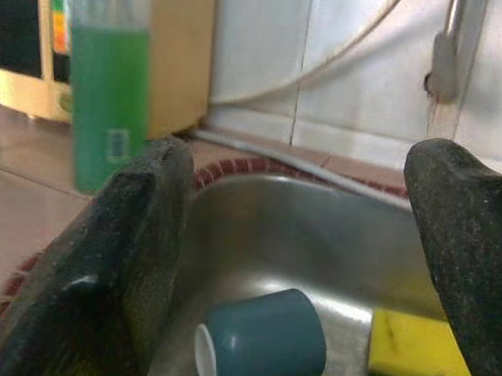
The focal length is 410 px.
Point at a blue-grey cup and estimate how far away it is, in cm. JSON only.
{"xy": [263, 335], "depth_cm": 32.3}
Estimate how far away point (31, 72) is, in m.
0.43
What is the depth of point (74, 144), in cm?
32.6
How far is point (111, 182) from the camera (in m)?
0.07
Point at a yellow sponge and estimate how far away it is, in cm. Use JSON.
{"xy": [416, 343], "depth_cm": 38.3}
